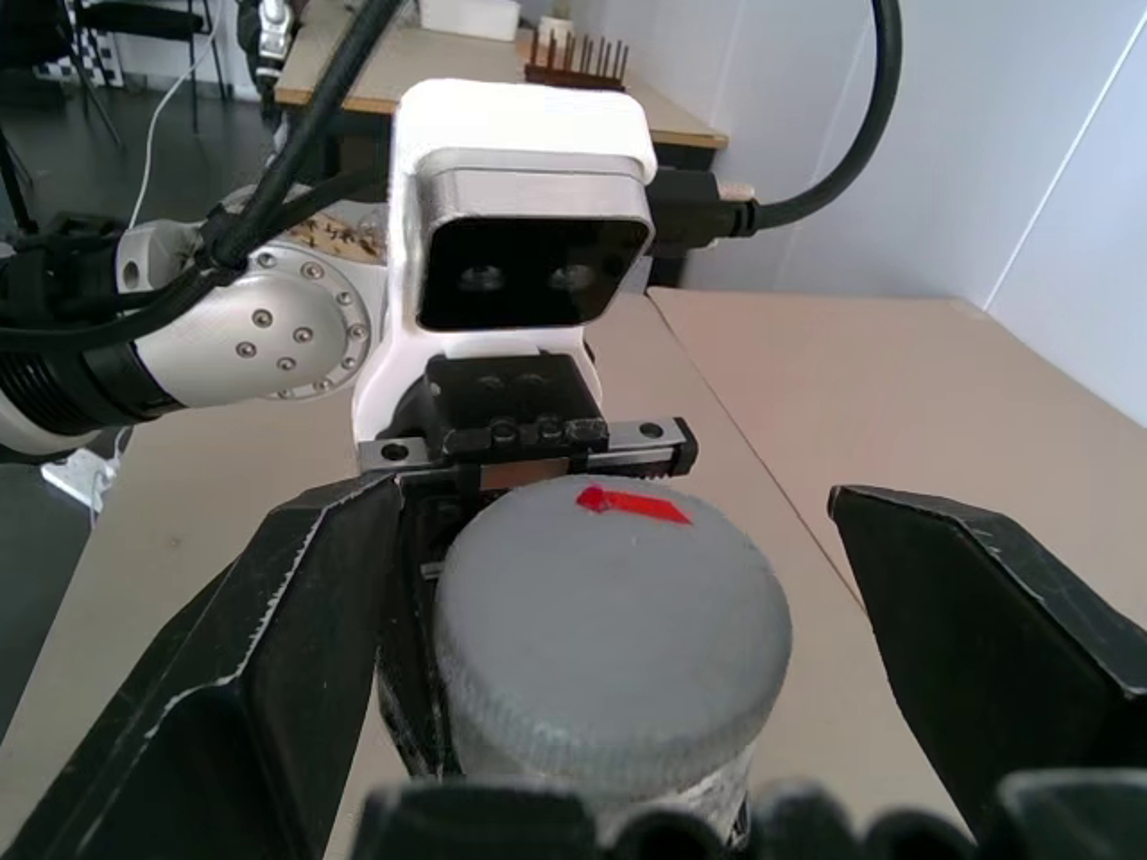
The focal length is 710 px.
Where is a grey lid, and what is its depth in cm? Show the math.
Location: (615, 644)
Opposite edges: (439, 592), (784, 669)
Apparent span = √((784 − 439)² + (669 − 592)²) = 353 px
Actual span ≈ 4.5 cm
Distance = focal length × actual span / apparent span = 710 × 4.5 / 353 = 9.1 cm
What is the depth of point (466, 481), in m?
0.138
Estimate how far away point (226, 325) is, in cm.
20.5
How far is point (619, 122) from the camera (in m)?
0.125
